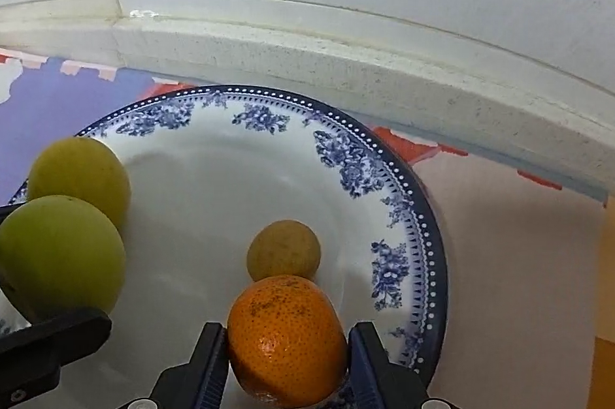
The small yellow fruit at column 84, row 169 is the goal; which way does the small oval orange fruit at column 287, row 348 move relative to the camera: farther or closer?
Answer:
Farther.
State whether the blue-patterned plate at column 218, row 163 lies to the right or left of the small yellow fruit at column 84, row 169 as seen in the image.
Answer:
Right.
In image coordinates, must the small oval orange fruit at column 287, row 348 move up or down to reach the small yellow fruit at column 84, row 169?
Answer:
Up.
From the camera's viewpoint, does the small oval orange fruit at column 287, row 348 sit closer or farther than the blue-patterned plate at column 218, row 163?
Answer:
Closer.
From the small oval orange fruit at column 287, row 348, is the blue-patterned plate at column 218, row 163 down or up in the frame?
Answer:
Up.
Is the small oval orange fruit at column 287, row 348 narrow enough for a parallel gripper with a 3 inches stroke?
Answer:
Yes.
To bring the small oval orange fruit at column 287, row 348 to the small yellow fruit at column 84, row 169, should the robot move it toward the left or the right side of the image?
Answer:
Left.
